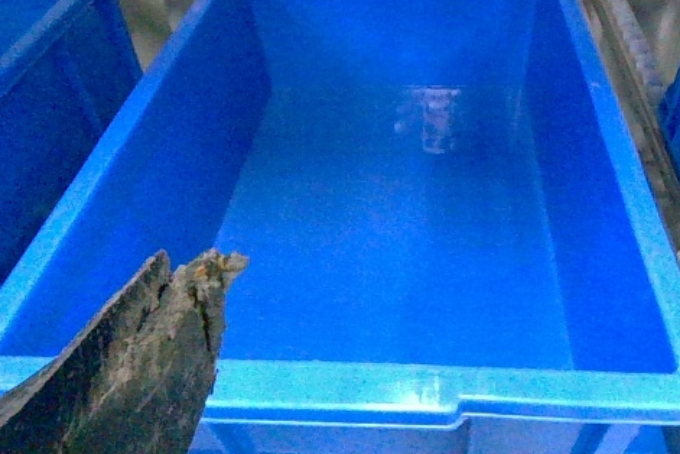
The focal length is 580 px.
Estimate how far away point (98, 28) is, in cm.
59.9
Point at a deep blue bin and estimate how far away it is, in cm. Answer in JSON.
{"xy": [390, 126], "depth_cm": 67.2}
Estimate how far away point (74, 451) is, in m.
0.066
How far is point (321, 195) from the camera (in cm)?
58.5
